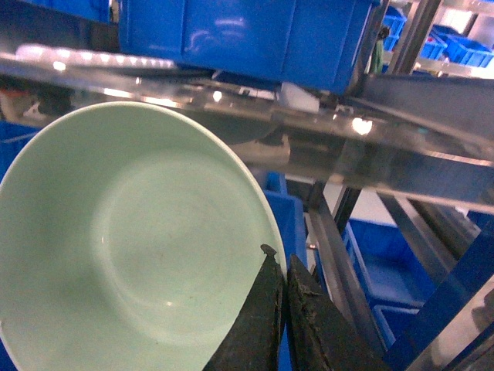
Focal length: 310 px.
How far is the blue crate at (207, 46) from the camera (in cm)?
56.3
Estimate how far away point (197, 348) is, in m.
0.141
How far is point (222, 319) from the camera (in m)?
0.140
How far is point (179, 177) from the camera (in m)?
0.141
